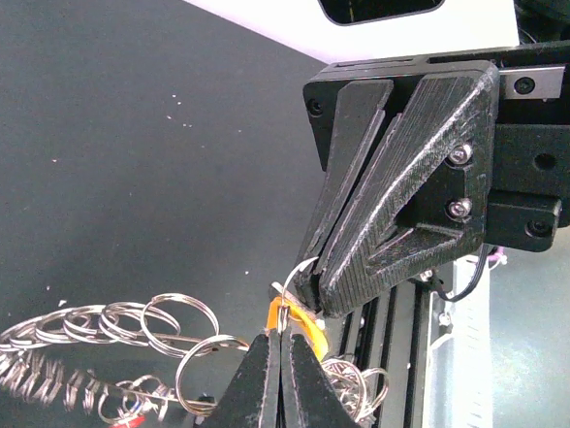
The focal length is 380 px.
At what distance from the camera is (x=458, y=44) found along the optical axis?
0.611 meters

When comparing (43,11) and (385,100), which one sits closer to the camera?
(385,100)

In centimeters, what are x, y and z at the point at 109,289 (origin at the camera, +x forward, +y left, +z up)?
(31.9, 15.0, -6.5)

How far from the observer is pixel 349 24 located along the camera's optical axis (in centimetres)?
13.5

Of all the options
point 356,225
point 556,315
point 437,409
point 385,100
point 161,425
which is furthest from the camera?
point 556,315

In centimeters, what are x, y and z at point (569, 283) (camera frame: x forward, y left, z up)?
(49.3, -36.8, -9.0)

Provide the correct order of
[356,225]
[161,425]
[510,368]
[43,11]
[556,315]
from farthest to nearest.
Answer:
[43,11] > [556,315] > [510,368] > [161,425] > [356,225]

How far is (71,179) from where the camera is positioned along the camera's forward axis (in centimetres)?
36.8

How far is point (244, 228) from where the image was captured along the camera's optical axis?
0.396 m

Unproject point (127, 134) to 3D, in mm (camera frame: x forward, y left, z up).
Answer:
(421, 175, 88)

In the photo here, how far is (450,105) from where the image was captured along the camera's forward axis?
114mm

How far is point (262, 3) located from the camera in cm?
65.2

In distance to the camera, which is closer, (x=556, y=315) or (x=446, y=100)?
(x=446, y=100)

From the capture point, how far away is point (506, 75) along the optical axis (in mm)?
128

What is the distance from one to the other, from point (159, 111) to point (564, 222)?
423mm

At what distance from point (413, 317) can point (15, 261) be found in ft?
1.232

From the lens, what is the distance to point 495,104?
0.125 meters

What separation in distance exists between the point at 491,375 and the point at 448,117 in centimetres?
36.8

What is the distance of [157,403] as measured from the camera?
11.13 inches

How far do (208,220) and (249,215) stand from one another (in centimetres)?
4.4

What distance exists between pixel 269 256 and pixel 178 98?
9.45 inches

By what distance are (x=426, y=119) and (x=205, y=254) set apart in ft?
0.935
